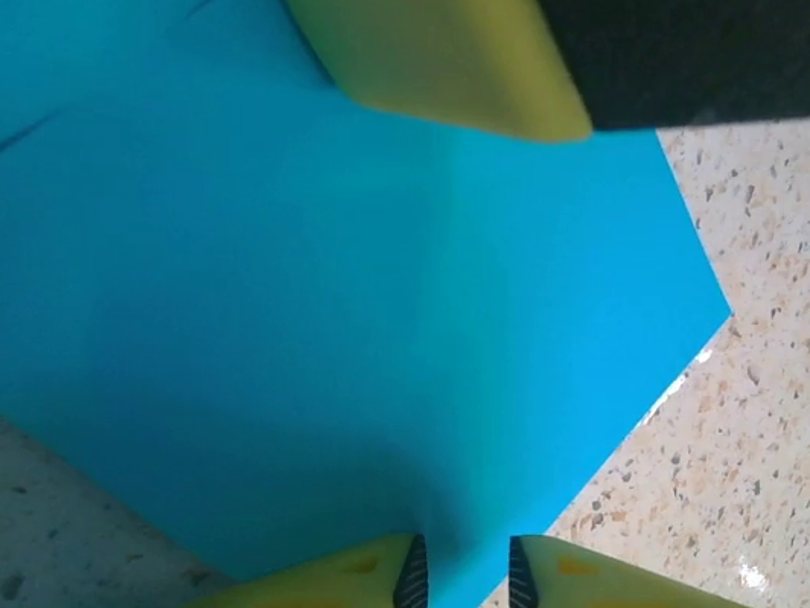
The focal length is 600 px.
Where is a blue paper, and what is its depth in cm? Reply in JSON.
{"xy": [314, 322], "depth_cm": 7.8}
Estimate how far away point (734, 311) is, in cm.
12.4
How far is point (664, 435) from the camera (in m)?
0.121
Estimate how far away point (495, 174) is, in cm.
8.8
